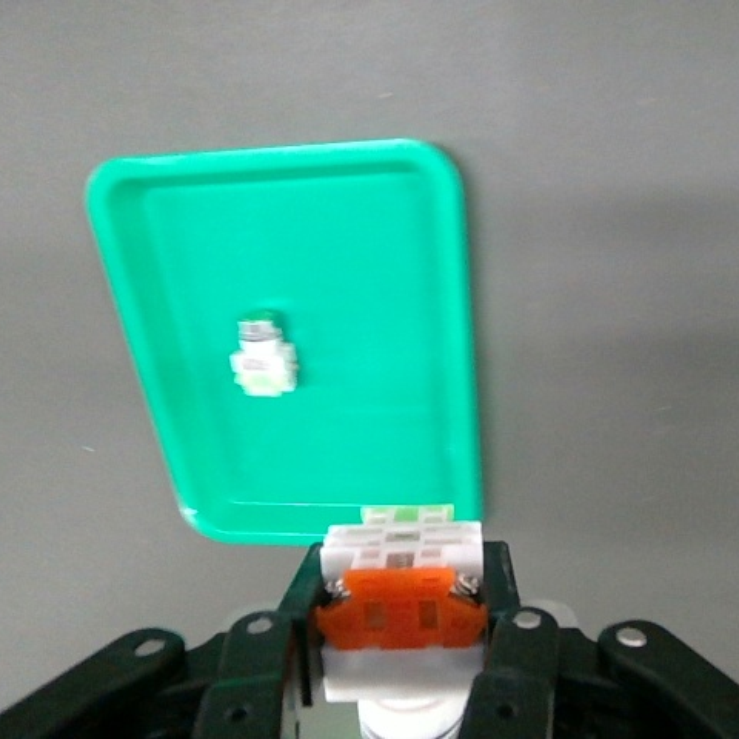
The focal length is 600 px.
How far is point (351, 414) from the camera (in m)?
0.498
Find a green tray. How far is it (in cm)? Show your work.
Position in the image: (336, 237)
Opposite edges: (134, 356), (470, 332)
Size in pixels = sqrt((470 - 134)^2 + (356 - 332)^2) = 337 px
Actual size ≈ 26.4 cm
Depth = focal length * actual size / size in pixels = 600 * 26.4 / 337 = 47.0 cm
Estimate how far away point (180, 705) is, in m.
0.105
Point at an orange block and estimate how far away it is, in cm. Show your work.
Position in the image: (397, 608)
Opposite edges: (317, 608), (485, 608)
Size in pixels = 485 - 317 = 168 px
Actual size ≈ 3.8 cm
Depth = focal length * actual size / size in pixels = 600 * 3.8 / 168 = 13.6 cm
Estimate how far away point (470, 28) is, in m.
0.369
